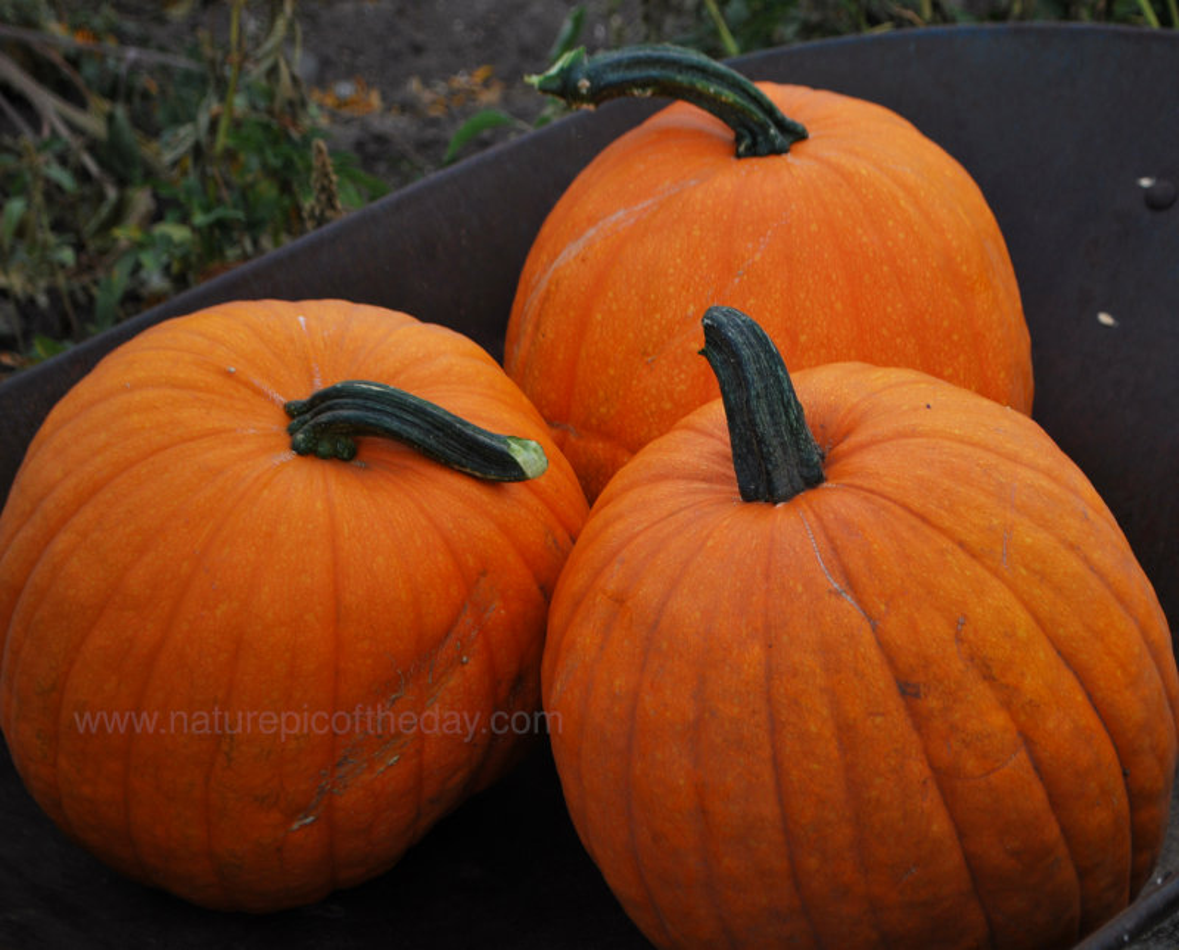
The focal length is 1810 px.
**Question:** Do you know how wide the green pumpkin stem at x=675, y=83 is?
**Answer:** 1.0 inches

